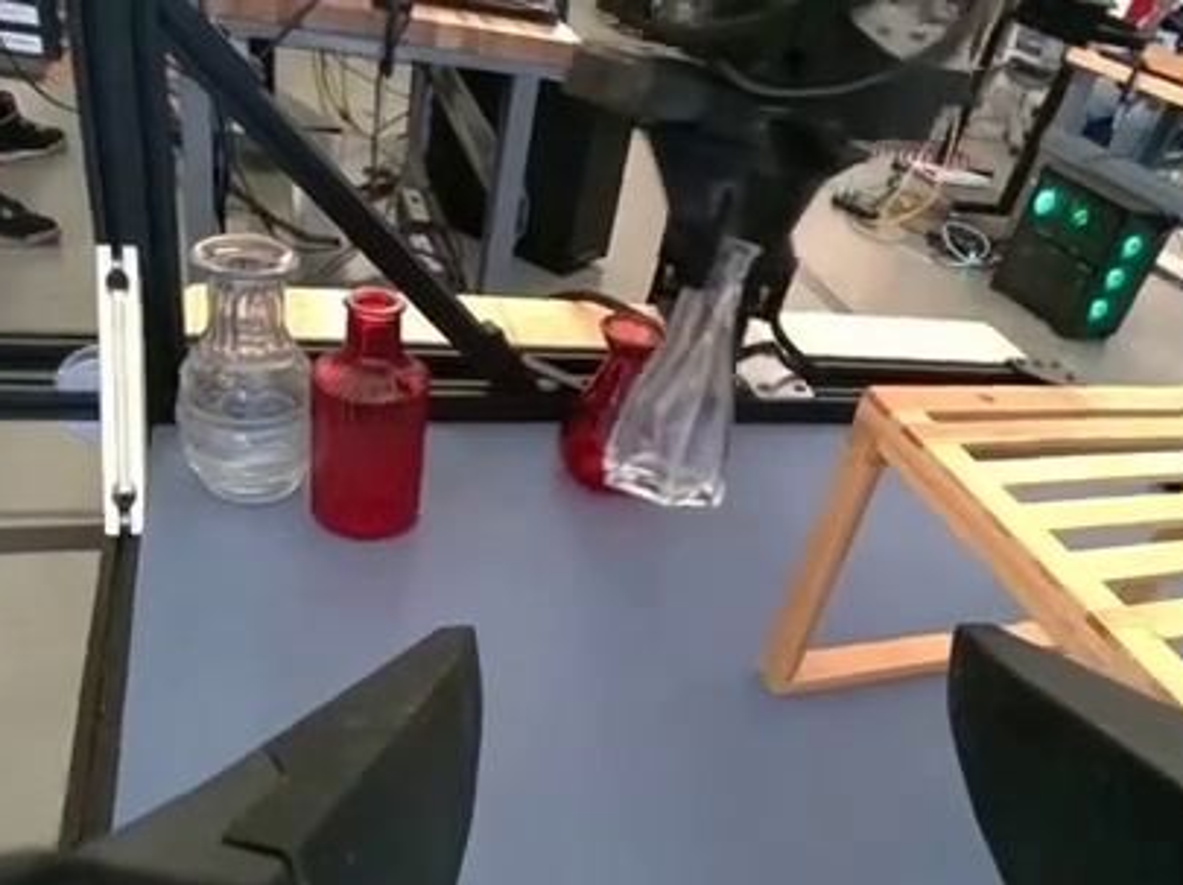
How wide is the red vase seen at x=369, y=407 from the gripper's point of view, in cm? Roughly 5.6 centimetres.
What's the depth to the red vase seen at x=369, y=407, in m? Roughly 0.466 metres.
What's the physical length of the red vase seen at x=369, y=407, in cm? My estimate is 13.0 centimetres.
